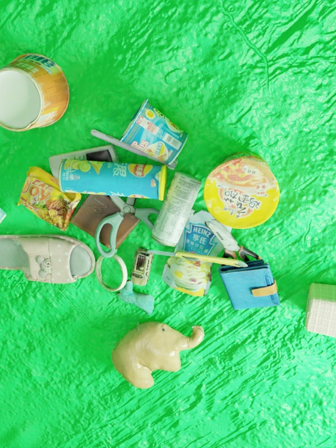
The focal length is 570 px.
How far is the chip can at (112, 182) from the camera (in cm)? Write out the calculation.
Edge pixels: (59, 173), (165, 183)
Actual size parallel to the image plane ≈ 21.6 cm
Apparent size = √((165 − 59)² + (183 − 173)²) = 106 px
Distance = focal length × actual size / apparent size = 570 × 21.6 / 106 = 116.2 cm
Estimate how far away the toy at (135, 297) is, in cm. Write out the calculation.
Edge pixels: (121, 288), (152, 312)
Actual size parallel to the image plane ≈ 8.7 cm
Apparent size = √((152 − 121)² + (312 − 288)²) = 39 px
Distance = focal length × actual size / apparent size = 570 × 8.7 / 39 = 127.2 cm
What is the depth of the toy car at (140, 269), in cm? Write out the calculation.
Edge pixels: (145, 249), (138, 285)
Actual size parallel to the image plane ≈ 8.2 cm
Apparent size = √((145 − 138)² + (285 − 249)²) = 37 px
Distance = focal length × actual size / apparent size = 570 × 8.2 / 37 = 126.3 cm
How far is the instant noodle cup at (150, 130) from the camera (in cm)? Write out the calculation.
Edge pixels: (131, 119), (182, 149)
Actual size parallel to the image plane ≈ 11.4 cm
Apparent size = √((182 − 131)² + (149 − 119)²) = 59 px
Distance = focal length × actual size / apparent size = 570 × 11.4 / 59 = 110.1 cm
